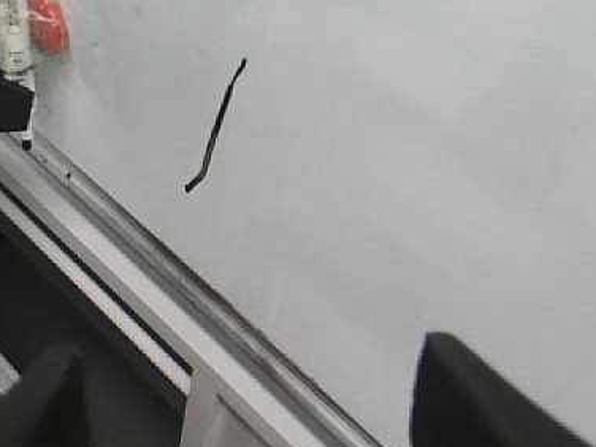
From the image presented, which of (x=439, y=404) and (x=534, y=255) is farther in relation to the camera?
(x=534, y=255)

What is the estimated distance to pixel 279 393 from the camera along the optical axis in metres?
0.413

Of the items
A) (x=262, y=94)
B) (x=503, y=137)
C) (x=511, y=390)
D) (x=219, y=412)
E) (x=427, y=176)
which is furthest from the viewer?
(x=219, y=412)

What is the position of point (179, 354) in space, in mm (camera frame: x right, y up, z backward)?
(-68, -75, -446)

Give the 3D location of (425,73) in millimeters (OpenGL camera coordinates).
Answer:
(39, 46, -238)

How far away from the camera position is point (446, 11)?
0.732 ft

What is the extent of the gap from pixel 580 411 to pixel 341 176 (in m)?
0.111

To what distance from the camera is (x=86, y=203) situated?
0.433 meters

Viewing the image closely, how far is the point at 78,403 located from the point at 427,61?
16.6 cm

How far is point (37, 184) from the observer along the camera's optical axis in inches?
18.92

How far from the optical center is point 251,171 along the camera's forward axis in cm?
32.0

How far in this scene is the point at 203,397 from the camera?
1.477 feet

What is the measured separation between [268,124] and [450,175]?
0.262ft

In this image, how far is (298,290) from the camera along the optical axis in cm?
33.8

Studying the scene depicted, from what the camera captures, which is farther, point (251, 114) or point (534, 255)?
point (251, 114)

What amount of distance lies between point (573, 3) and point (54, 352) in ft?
0.515

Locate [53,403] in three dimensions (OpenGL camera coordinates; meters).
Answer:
(-0.029, -0.021, -0.092)

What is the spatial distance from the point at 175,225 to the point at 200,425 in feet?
0.497

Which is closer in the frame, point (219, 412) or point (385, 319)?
point (385, 319)

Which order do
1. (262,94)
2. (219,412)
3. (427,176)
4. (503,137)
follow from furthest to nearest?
1. (219,412)
2. (262,94)
3. (427,176)
4. (503,137)

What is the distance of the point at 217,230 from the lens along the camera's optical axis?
0.359 meters

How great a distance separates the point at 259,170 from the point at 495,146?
11.1 cm

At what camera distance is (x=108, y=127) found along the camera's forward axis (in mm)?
381
